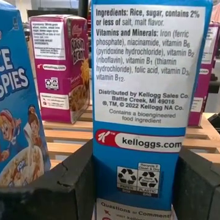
At what distance from the camera does the blue cereal box near 150,104 appear?
Answer:
In camera coordinates, the blue cereal box near 150,104 has a depth of 67 mm.
dist the surface at 179,114 to the blue cereal box near 150,104?
Answer:
The distance separating the surface at 179,114 and the blue cereal box near 150,104 is roughly 11 mm.
Along the optical axis, what's the offset from the surface at 178,99 to the surface at 88,111?
Answer:
Along the optical axis, the surface at 88,111 is offset behind the surface at 178,99 by 215 mm.
Find how much deeper the surface at 88,136 is than the surface at 99,170 in this image.
Answer:
Behind the surface at 99,170, at a greater camera distance, sits the surface at 88,136, by 138 mm.
What depth would a depth sensor at the camera report for the surface at 8,109?
Answer:
The surface at 8,109 is at a depth of 105 mm.
